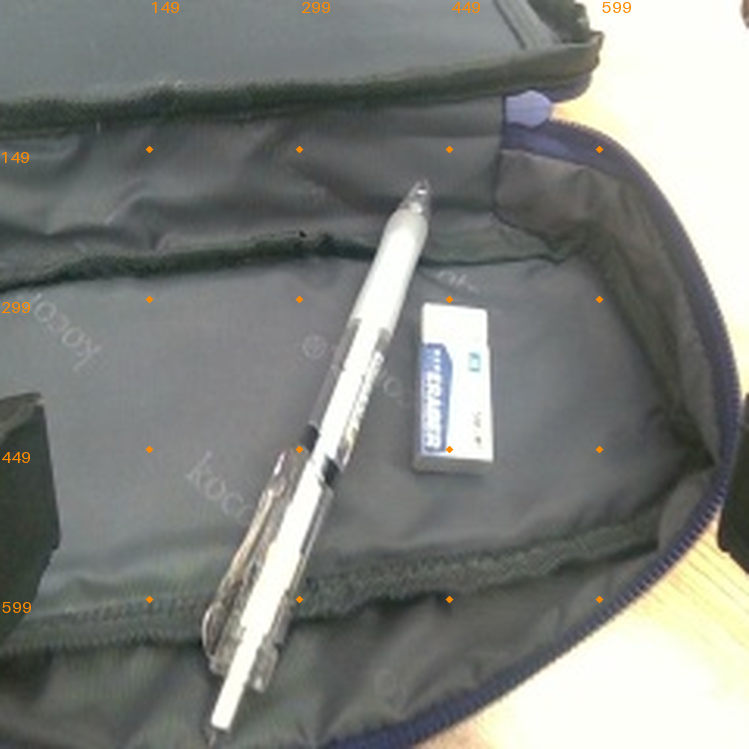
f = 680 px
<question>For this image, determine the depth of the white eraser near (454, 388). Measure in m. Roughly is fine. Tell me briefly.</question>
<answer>About 0.17 meters.</answer>
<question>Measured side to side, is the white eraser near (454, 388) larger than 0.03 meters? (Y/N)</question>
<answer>N.</answer>
